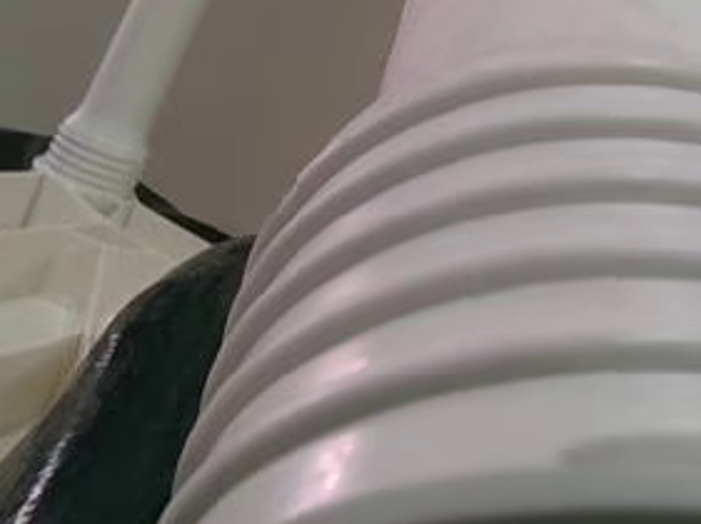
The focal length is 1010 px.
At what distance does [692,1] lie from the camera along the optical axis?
0.069m

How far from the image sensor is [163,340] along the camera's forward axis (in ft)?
0.227

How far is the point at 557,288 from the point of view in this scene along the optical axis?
5.0 cm

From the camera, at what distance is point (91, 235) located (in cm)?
53.9

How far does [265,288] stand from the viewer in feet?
0.203

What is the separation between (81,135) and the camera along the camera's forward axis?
53.1cm

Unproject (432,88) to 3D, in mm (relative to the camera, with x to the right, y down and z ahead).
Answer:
(5, -10, 59)

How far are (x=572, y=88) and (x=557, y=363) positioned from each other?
0.69 inches

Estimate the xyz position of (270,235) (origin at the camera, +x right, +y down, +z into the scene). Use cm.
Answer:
(-0.5, -0.2, 6.8)

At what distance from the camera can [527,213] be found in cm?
5.3

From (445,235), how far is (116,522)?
1.00 inches

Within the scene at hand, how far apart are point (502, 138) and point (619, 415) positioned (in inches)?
0.71

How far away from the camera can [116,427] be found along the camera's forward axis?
0.212ft

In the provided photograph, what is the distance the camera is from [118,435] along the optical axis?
64 millimetres

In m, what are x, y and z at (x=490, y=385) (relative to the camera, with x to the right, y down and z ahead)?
(0.007, 0.006, 0.048)
